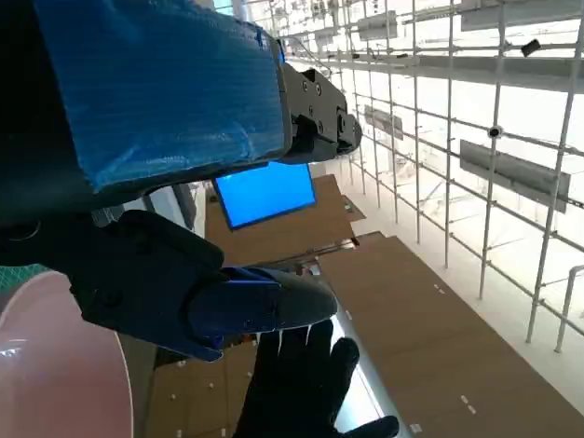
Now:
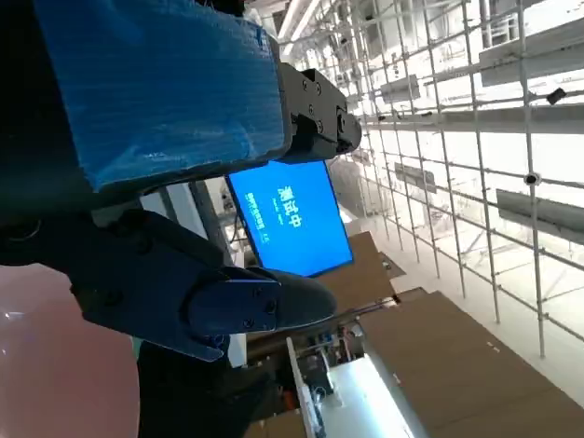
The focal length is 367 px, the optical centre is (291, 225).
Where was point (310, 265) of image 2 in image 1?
[272, 204]
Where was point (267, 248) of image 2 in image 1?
[229, 185]
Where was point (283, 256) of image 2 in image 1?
[245, 194]
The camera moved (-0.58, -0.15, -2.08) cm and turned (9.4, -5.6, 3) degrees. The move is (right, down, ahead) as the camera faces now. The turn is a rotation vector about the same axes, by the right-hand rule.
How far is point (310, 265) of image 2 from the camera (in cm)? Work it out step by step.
Same point in image 1: (272, 204)
Lens distortion: small
With the camera's turn undone = (272, 204) rotated by (-9.4, 5.6, -3) degrees = (308, 264)
Parallax in x = 308 − 310 = -2 px, too small to triangulate
Depth ≈ 132.8 cm
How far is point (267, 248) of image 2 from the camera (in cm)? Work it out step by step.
Same point in image 1: (229, 185)
Lens distortion: small
With the camera's turn undone = (229, 185) rotated by (-9.4, 5.6, -3) degrees = (265, 248)
Parallax in x = 265 − 267 = -2 px, too small to triangulate
Depth ≈ 128.3 cm
